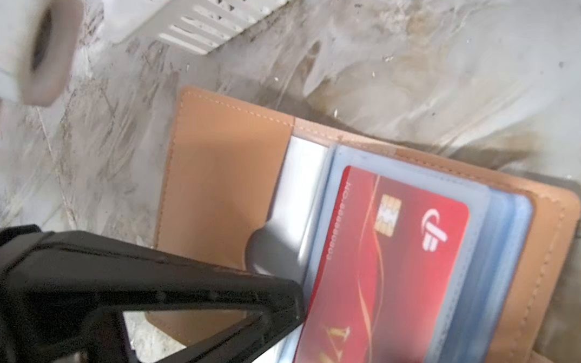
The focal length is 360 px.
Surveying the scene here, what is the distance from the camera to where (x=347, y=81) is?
0.144m

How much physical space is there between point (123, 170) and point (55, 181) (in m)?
0.123

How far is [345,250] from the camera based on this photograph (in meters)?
0.118

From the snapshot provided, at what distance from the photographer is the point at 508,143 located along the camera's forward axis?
97 mm

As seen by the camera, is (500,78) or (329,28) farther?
(329,28)

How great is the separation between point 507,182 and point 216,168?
11.0 cm

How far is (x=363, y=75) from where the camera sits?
0.455 feet

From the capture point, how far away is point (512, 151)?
0.316ft

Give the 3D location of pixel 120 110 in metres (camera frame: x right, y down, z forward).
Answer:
(-0.111, -0.042, 0.284)

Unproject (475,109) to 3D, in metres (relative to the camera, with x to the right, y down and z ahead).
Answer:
(0.057, -0.021, 0.106)

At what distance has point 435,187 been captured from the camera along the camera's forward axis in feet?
0.309

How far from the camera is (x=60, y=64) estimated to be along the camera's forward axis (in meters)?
0.125

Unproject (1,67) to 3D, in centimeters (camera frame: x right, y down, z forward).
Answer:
(-6.3, -2.3, 10.1)

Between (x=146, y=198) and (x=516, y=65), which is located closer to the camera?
(x=516, y=65)

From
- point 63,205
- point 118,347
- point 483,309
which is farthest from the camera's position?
point 63,205

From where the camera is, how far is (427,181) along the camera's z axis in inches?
3.82

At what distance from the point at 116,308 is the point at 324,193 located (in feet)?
0.229

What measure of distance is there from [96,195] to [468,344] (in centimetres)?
28.3

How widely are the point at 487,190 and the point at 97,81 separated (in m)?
0.310

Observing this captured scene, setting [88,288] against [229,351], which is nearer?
[88,288]

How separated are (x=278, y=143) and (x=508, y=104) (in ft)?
0.282

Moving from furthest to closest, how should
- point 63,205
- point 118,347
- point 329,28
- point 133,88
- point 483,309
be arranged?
point 63,205, point 133,88, point 329,28, point 118,347, point 483,309

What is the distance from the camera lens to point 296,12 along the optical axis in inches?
6.71
